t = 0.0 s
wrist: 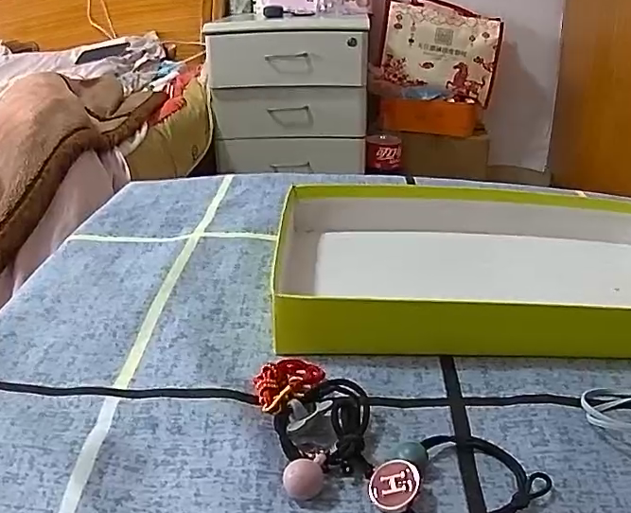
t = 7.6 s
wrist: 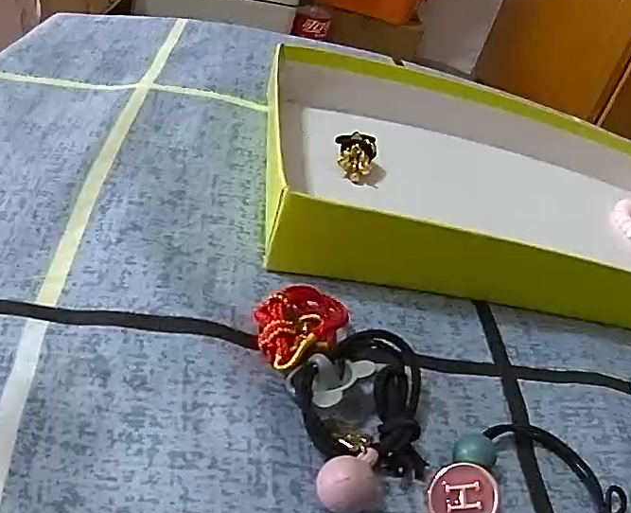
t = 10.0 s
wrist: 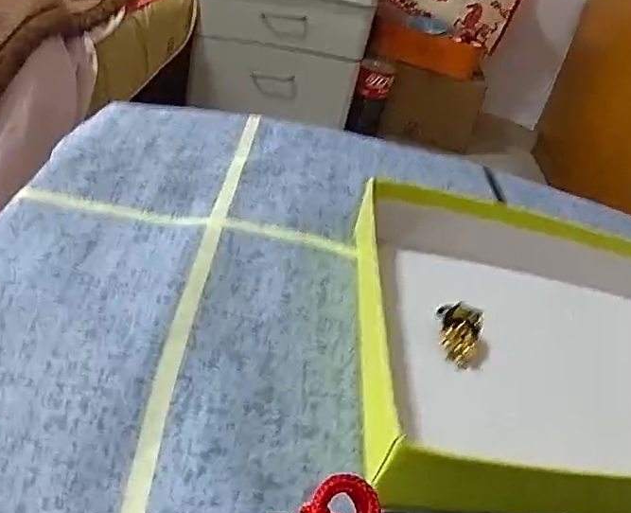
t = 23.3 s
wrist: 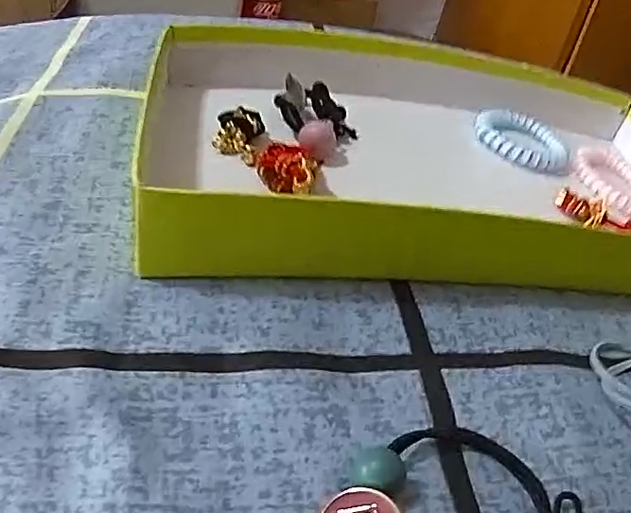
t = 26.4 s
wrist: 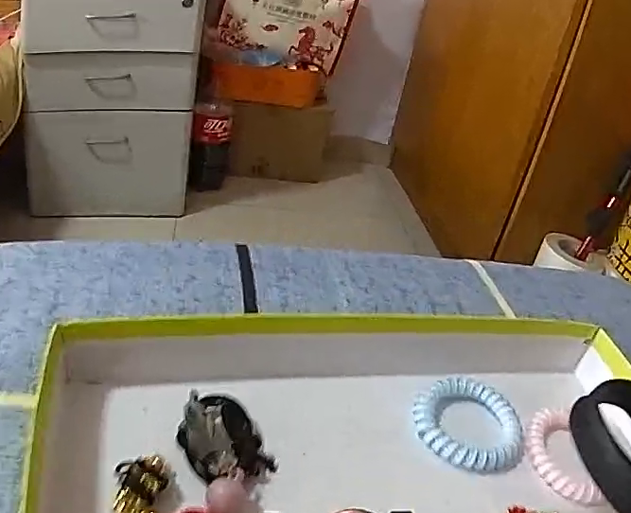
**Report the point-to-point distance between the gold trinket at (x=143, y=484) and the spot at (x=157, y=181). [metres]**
1.200

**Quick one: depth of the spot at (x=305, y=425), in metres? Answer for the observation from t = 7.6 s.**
0.153

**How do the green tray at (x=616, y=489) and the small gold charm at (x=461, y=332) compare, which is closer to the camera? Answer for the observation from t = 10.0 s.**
green tray

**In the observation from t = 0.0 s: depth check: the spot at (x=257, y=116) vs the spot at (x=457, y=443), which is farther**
spot at (x=257, y=116)

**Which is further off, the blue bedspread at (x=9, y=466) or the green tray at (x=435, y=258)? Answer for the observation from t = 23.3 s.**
green tray

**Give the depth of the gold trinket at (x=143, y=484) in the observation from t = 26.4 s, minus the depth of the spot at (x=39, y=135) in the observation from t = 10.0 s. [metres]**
-0.396

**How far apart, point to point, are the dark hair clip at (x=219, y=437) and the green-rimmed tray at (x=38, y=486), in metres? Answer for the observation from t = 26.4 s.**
0.072

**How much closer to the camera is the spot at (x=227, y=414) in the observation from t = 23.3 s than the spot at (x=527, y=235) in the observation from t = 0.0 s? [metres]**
0.258

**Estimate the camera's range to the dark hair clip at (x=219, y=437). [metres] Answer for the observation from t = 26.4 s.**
0.211

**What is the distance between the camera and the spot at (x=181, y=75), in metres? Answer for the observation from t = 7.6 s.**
0.315

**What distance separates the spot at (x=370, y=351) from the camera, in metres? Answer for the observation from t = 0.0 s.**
0.278

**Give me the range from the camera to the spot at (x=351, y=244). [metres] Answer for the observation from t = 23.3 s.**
0.178

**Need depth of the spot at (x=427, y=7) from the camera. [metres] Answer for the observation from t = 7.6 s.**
1.708

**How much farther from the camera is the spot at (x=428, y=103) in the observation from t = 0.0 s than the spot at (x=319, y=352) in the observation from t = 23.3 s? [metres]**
1.453

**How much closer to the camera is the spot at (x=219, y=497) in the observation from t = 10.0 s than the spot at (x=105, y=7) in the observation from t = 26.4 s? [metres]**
0.899

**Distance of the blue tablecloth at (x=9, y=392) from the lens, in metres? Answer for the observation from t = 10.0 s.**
0.172

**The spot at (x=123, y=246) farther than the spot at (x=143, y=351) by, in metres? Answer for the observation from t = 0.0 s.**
0.111

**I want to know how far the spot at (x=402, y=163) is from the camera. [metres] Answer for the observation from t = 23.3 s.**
0.252

